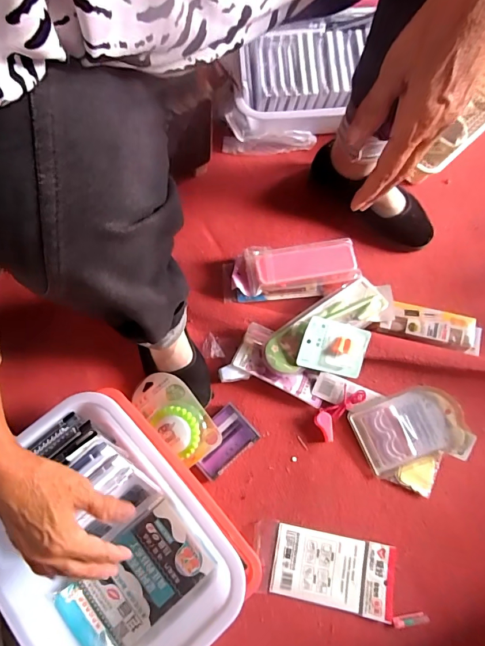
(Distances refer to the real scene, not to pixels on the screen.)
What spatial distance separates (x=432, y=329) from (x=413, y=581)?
36.6 centimetres

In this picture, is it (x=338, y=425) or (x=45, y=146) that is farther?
(x=338, y=425)

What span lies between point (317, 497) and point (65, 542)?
379 millimetres

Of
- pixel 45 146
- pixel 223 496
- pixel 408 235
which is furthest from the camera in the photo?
pixel 408 235

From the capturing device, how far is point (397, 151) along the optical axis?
0.307m

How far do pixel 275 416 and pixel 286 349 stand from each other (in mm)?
106

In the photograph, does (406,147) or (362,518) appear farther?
(362,518)

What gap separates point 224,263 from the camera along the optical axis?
0.652 metres

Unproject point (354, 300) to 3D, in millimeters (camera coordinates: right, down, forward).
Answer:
(170, -28, 612)

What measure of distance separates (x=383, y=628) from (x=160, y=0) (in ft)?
2.230

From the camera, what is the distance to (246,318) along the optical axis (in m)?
0.611

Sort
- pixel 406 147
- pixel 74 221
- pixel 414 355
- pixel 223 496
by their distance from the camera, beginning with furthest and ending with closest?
pixel 414 355, pixel 223 496, pixel 406 147, pixel 74 221

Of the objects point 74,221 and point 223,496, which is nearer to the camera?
point 74,221

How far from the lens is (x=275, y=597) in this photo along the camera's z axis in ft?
1.597

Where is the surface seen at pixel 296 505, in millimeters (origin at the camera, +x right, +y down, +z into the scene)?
(79, 271, 526)

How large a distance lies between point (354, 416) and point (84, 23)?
1.739 ft

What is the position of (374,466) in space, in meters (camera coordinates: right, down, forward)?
(0.192, 0.217, 0.549)

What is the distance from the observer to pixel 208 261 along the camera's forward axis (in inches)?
25.58

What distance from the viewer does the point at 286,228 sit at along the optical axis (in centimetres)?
68.6

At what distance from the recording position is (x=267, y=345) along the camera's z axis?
1.870 ft

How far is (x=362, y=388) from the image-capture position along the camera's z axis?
0.569m

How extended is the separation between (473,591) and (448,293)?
44.8 centimetres

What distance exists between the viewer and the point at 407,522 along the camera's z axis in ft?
1.743
